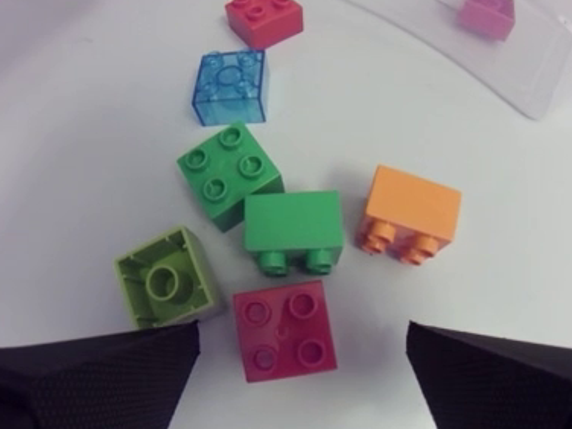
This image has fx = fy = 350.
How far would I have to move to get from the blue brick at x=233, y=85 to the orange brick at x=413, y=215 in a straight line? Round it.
4 inches
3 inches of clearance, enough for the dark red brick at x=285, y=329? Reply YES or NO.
YES
